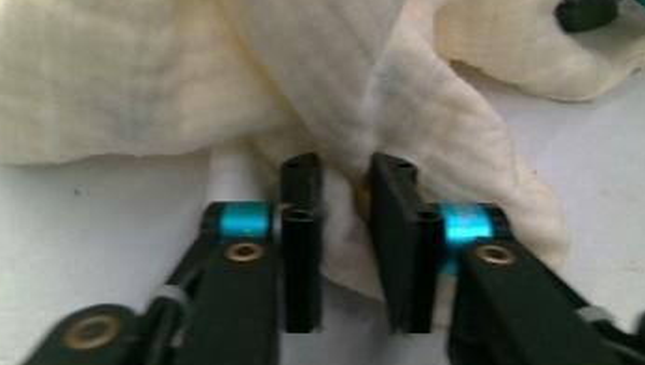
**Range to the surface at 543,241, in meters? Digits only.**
0.091

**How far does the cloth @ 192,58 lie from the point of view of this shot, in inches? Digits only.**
3.2

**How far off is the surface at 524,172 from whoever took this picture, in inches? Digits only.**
3.9

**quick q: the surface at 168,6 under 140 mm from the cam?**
Yes.

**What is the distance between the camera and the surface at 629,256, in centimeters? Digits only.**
11.1

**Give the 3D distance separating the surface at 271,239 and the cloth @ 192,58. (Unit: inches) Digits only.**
1.6

